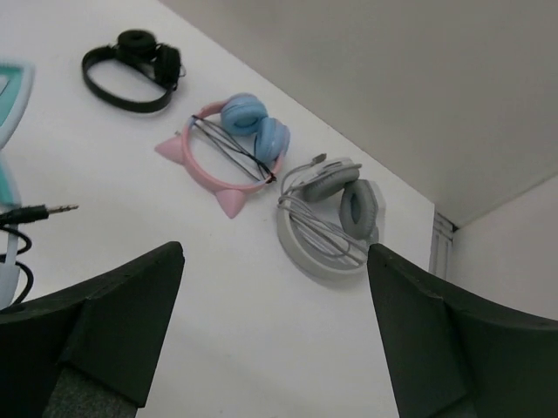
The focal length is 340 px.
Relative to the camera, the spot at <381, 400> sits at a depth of 0.510m.
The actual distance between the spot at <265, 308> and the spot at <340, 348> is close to 0.135m.
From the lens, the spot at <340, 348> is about 0.523m away.
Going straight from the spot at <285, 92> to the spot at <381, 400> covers 0.652m.
